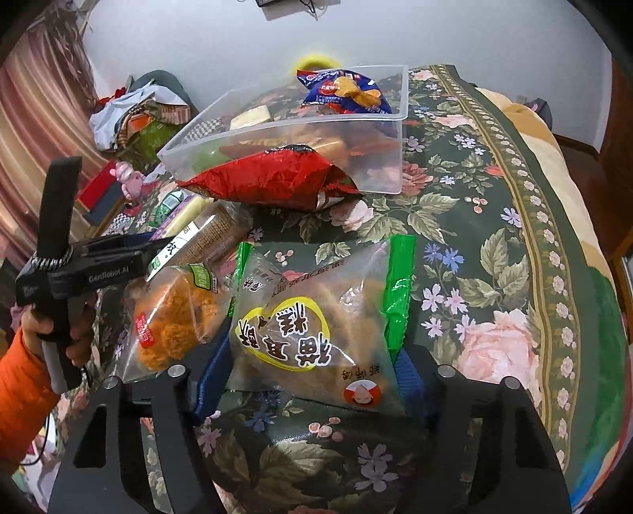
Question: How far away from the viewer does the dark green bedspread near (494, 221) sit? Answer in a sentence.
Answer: It's roughly 13.4 cm from the lens.

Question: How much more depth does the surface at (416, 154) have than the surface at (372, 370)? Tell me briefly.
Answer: Roughly 12.7 cm farther from the camera.

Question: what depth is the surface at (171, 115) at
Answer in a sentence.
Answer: Its depth is about 118.3 cm.

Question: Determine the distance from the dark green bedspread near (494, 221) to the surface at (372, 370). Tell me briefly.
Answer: Around 13.8 cm, point to point.

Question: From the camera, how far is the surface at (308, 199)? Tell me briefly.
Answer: Estimated at 14.2 cm.

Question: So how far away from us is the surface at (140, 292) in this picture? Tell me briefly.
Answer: 14.5 cm, roughly.

